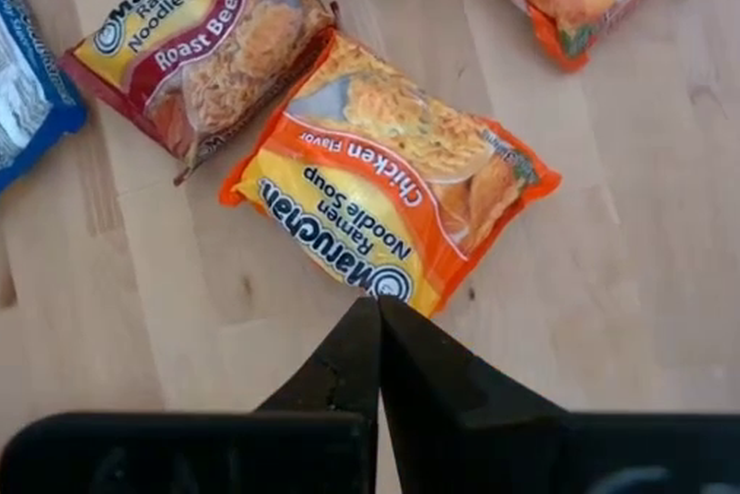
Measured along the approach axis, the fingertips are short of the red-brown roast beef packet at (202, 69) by 6.5 inches.
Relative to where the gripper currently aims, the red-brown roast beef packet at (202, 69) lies 3.0 inches left and 1.9 inches up.
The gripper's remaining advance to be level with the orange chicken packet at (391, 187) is 5.3 inches.
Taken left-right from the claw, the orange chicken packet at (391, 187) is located 0.8 inches right.
